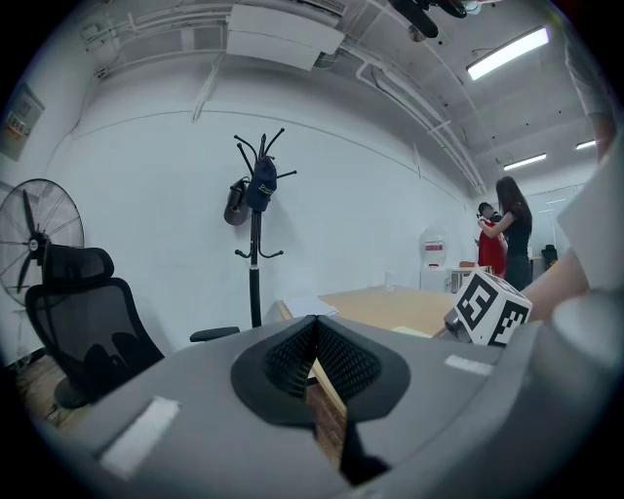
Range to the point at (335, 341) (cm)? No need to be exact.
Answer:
Roughly 8 centimetres.
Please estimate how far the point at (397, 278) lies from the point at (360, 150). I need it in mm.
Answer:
Approximately 1299 millimetres.
